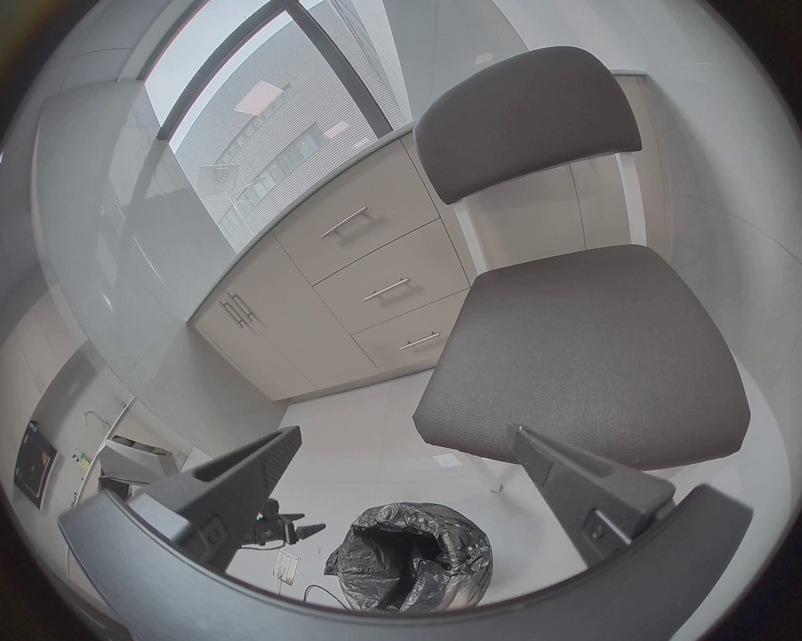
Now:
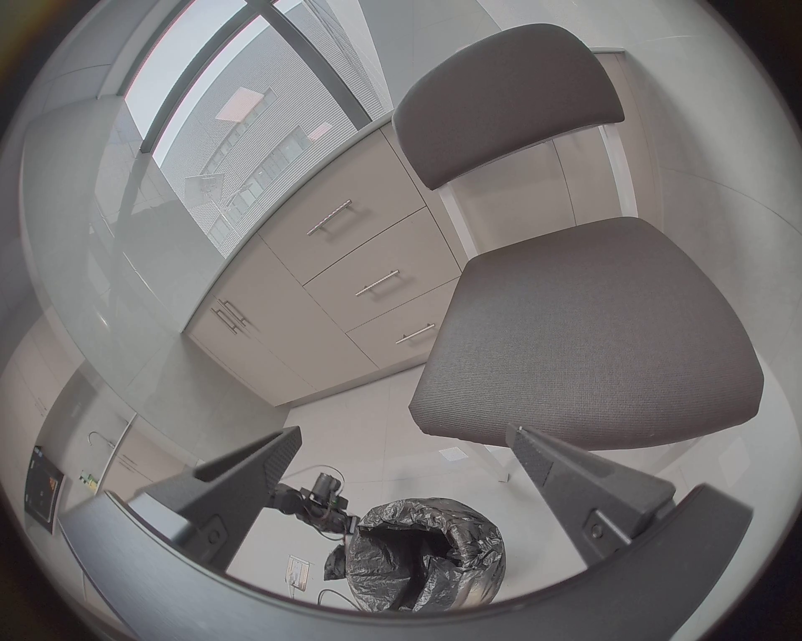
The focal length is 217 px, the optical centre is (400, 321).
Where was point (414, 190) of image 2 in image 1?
[429, 201]
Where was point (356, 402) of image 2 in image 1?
[356, 403]
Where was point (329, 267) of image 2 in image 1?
[340, 270]
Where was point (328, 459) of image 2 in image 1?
[324, 457]
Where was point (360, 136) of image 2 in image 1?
[380, 144]
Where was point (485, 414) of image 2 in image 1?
[485, 430]
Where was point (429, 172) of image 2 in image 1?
[446, 188]
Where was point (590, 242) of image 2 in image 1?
[598, 269]
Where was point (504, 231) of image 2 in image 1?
[514, 247]
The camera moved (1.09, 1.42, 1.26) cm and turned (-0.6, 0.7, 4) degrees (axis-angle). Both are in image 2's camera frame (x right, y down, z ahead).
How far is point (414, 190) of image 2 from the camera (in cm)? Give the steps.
Same point in image 1: (429, 201)
Lens distortion: too large to triangulate
Depth by eye ≈ 48.0 cm
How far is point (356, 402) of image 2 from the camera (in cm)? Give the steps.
Same point in image 1: (356, 403)
Lens distortion: small
Corrected for the turn = (356, 403) rotated by (0.6, -0.7, -4) degrees = (359, 404)
Shift in x = 359 - 356 = 3 px, too small to triangulate
Depth by eye ≈ 97.4 cm
